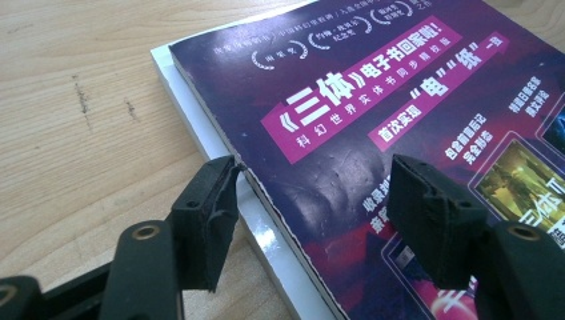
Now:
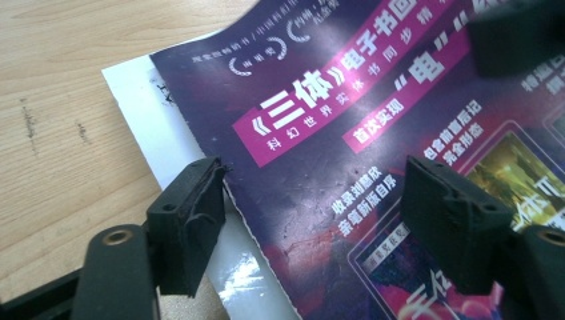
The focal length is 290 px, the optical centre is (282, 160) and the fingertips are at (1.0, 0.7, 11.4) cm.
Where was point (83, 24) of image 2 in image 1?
[125, 3]
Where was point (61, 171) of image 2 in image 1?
[115, 146]
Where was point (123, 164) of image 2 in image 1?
[171, 142]
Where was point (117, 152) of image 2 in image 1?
[165, 131]
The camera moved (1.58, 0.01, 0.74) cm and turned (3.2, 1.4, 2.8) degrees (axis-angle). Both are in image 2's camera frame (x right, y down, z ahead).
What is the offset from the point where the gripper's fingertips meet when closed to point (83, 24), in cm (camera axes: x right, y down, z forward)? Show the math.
Match in image 1: (125, 3)
Lens distortion: small
Corrected for the turn = (125, 3) rotated by (-3.2, -1.4, -2.8) degrees = (113, 29)
Shift in x = 113 - 83 = 30 px
Pixels from centre = 113 - 282 = -169 px
Depth = (focal length * move right - pixels from centre * move ahead) / shift = (290 * 1.58 - (-169) * 0.74) / 30 = (458.2 - (-125.06)) / 30 = 583.26 / 30 = 19.4 cm
Right of the camera ~ -13.5 cm
Down from the camera ~ -9.2 cm
From the fingertips = (right, down, depth) - fingertips = (-13.5, -9.2, 19.4) - (1.0, 0.7, 11.4) = (-14.5, -9.9, 8.0) cm
Between the fingers? no
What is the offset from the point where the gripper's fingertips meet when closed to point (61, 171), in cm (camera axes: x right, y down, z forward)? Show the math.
Match in image 1: (115, 146)
Lens distortion: small
Corrected for the turn = (115, 146) rotated by (-3.2, -1.4, -2.8) degrees = (105, 171)
Shift in x = 105 - 61 = 44 px
Pixels from centre = 105 - 282 = -177 px
Depth = (focal length * move right - pixels from centre * move ahead) / shift = (290 * 1.58 - (-177) * 0.74) / 44 = (458.2 - (-130.98)) / 44 = 589.18 / 44 = 13.4 cm
Right of the camera = (x - centre x) * depth / focal length = (61 - 282) * 13.4 / 290 = -10.2 cm
Down from the camera = (y - centre y) * depth / focal length = (171 - 160) * 13.4 / 290 = 0.5 cm
From the fingertips = (right, down, depth) - fingertips = (-10.2, 0.5, 13.4) - (1.0, 0.7, 11.4) = (-11.2, -0.2, 2.0) cm
Between the fingers? no
